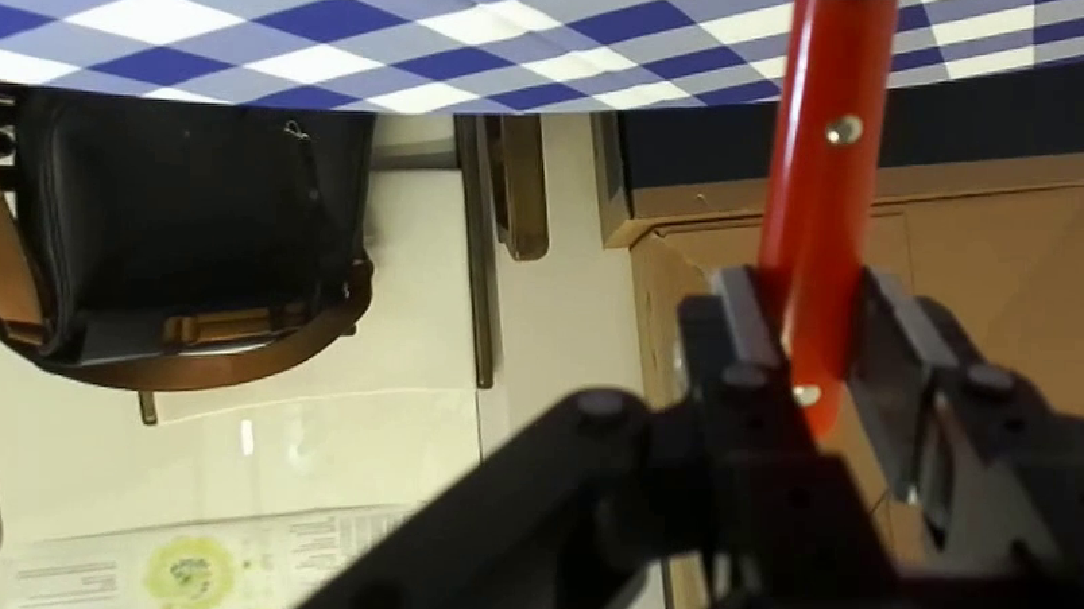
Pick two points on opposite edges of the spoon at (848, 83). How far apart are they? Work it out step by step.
Physical span ≈ 1.4 cm
Endpoints: (785, 75), (885, 89)
Span in the image = √((885 − 785)² + (89 − 75)²) = 101 px
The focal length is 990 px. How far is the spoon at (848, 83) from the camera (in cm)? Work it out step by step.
Distance = focal length × physical span / span in the image = 990 × 1.4 / 101 = 13.7 cm
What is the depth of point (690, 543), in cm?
12.3
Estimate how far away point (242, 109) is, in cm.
105.3
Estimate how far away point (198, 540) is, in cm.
319.2
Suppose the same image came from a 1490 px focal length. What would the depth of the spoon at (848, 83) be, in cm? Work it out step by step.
Distance = focal length × physical span / span in the image = 1490 × 1.4 / 101 = 20.7 cm
